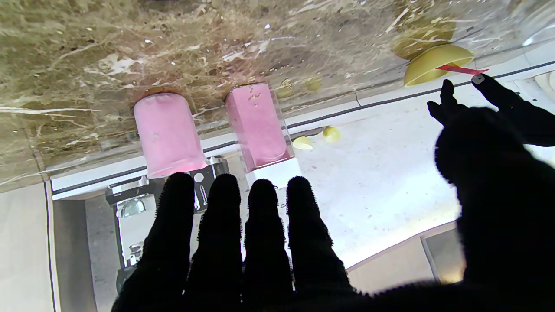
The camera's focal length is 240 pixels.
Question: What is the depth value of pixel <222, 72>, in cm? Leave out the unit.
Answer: 24.0

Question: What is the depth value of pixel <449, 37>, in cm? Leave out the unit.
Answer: 34.1

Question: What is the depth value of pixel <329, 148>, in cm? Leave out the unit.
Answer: 55.7

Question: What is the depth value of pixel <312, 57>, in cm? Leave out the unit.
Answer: 27.3

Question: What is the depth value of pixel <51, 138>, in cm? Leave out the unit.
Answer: 26.6

